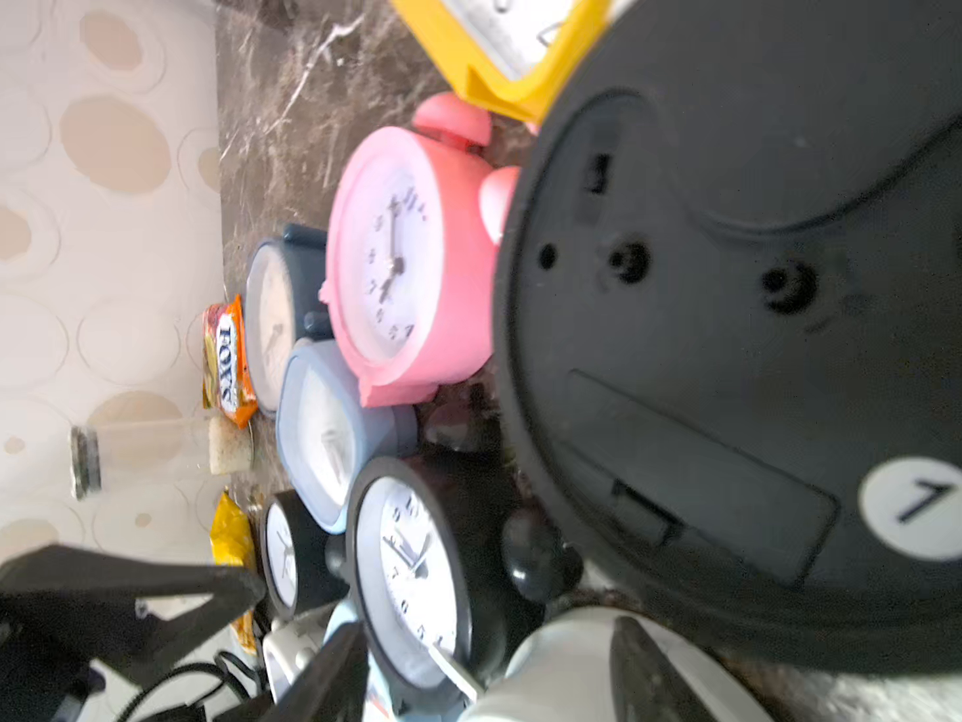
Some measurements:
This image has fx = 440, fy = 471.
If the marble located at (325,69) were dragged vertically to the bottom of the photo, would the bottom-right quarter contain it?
No
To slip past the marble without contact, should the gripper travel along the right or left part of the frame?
Right
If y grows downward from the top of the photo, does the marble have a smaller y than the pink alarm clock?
Yes
